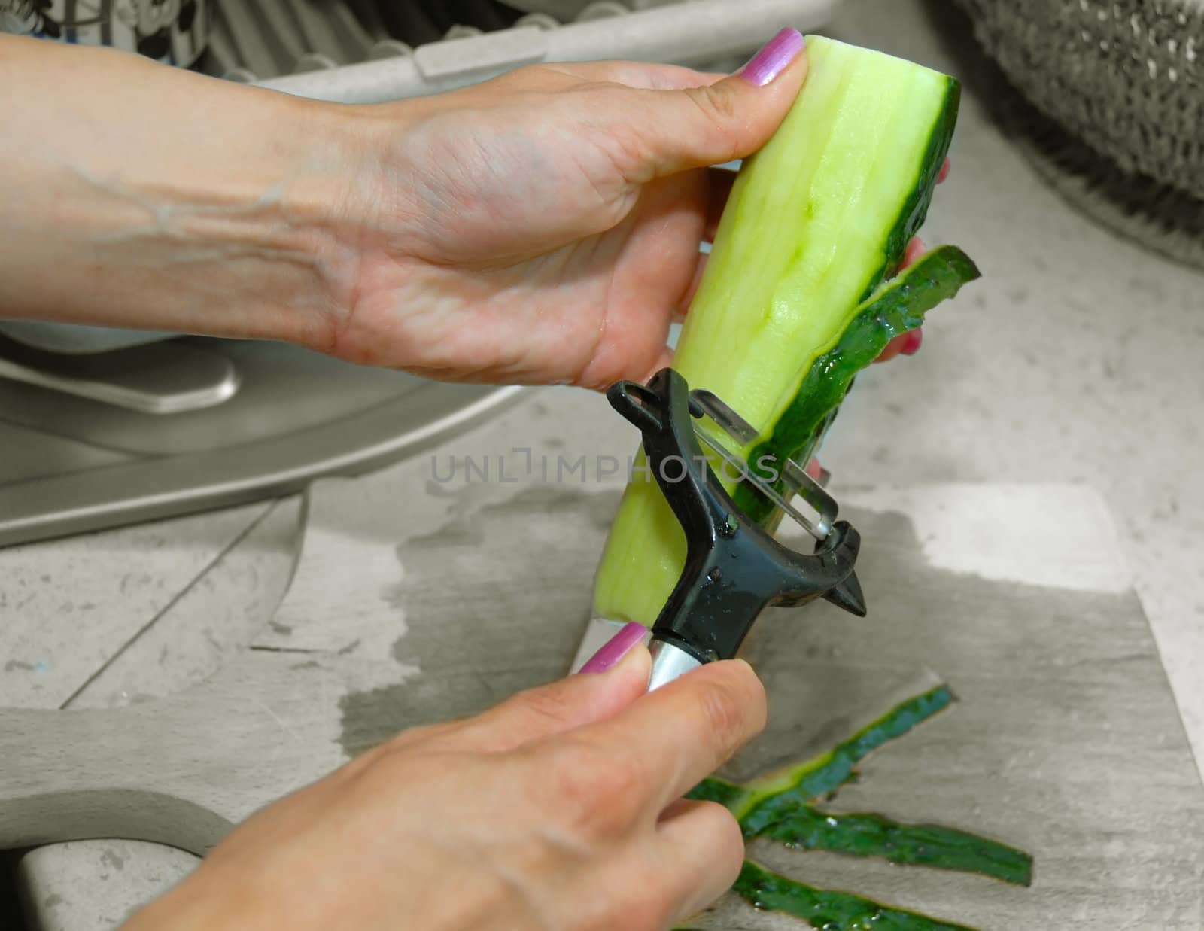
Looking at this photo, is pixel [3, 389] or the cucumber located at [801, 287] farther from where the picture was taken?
pixel [3, 389]

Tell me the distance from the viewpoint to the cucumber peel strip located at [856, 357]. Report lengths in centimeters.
42.0

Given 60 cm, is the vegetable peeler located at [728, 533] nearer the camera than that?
yes

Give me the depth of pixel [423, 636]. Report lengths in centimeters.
48.7

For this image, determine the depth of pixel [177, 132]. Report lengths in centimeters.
43.2

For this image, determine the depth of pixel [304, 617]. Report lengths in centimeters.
48.6

